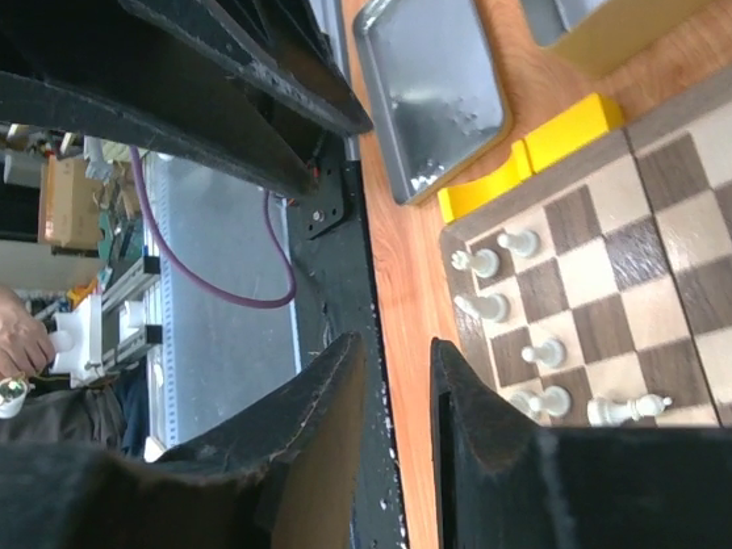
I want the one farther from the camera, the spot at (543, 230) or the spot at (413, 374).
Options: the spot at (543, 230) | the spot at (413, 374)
the spot at (413, 374)

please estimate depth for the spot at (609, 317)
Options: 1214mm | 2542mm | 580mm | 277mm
277mm

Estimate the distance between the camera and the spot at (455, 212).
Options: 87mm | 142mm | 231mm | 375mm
375mm

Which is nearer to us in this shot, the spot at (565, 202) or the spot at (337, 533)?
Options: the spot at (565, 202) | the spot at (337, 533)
the spot at (337, 533)

